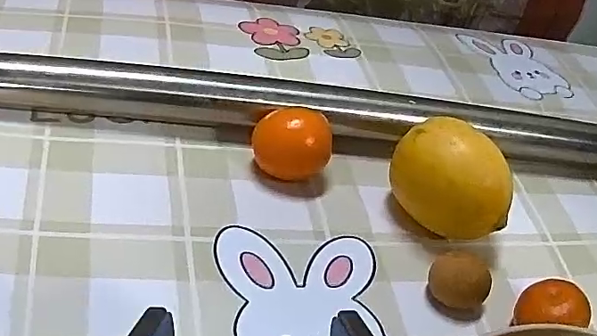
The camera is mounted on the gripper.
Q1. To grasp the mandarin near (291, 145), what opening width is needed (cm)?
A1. 3.7 cm.

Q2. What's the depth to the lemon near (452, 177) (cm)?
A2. 27.6 cm.

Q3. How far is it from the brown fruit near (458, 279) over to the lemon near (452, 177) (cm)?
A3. 4.4 cm.

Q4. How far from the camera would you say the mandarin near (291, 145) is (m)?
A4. 0.293 m.

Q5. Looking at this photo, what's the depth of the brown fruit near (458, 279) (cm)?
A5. 26.0 cm.

